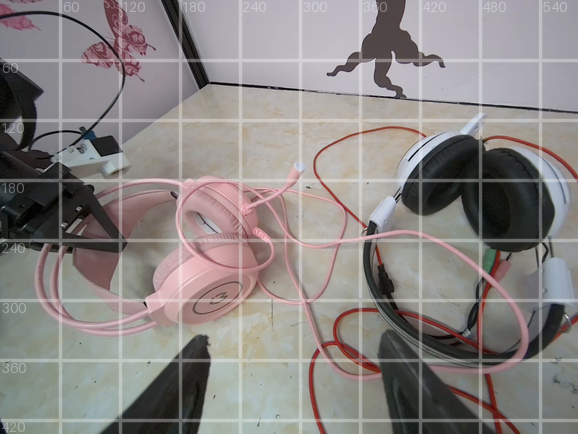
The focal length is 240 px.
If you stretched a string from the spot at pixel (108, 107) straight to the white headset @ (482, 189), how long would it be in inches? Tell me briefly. The distance is about 32.0 inches.
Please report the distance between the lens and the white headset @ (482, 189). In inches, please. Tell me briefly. It's roughly 10.5 inches from the lens.
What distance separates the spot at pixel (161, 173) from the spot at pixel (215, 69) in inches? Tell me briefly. ~17.7 inches
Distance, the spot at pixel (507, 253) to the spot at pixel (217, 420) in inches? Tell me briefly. Roughly 13.4 inches in a straight line.
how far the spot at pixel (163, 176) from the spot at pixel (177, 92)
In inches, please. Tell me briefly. My estimate is 16.4 inches.
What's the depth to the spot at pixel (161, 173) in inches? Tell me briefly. It's about 20.0 inches away.
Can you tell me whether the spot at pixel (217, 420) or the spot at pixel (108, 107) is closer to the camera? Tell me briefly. The spot at pixel (217, 420) is closer to the camera.
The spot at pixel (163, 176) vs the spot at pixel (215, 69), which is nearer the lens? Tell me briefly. The spot at pixel (163, 176).
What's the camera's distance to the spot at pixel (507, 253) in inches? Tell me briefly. 10.5 inches, roughly.
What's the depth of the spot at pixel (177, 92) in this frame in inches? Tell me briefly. 30.4 inches from the camera.
